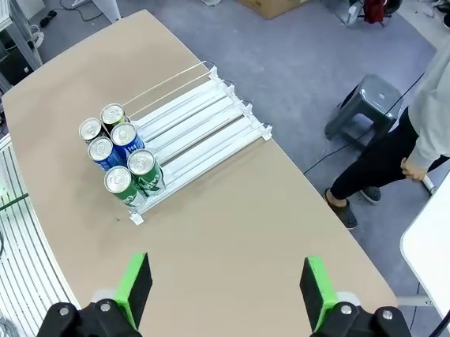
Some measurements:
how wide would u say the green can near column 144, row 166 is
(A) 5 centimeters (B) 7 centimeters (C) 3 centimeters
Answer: A
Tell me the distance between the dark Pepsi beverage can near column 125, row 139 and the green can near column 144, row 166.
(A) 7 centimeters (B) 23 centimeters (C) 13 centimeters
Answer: A
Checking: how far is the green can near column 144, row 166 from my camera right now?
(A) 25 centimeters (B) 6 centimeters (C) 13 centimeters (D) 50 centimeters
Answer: D
